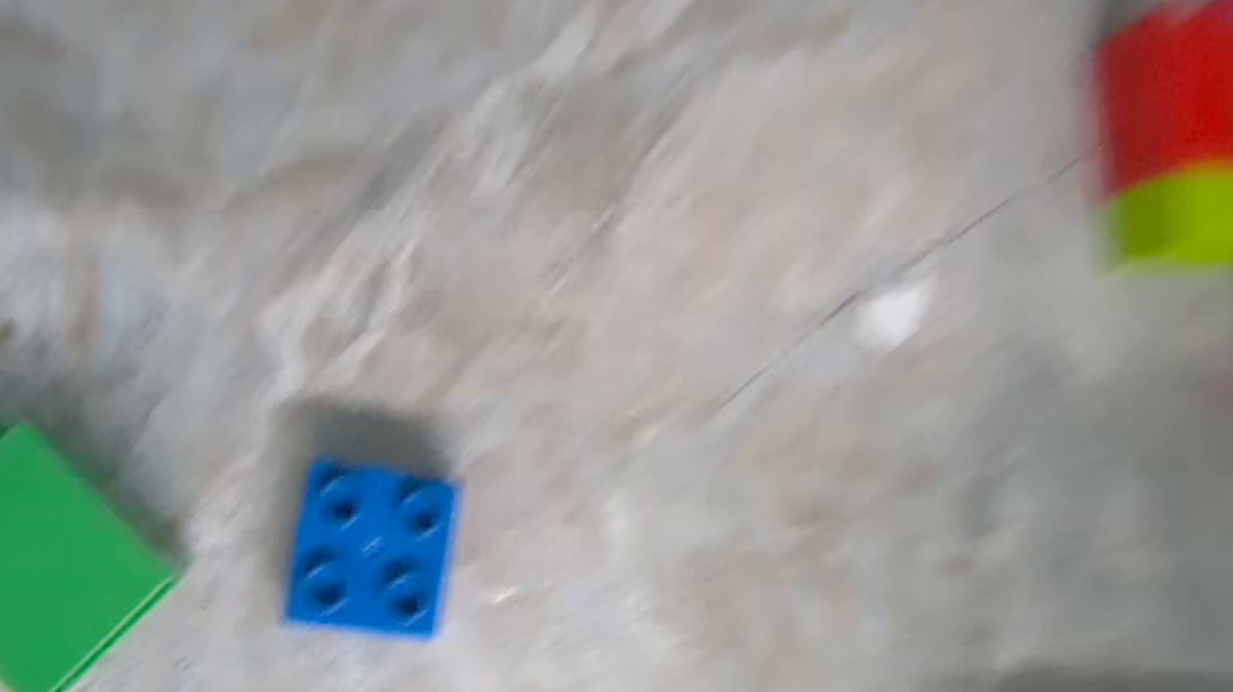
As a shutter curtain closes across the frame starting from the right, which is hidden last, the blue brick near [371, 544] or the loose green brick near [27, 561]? The loose green brick.
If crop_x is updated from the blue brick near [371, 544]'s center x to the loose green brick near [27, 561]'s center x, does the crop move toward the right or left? Left.
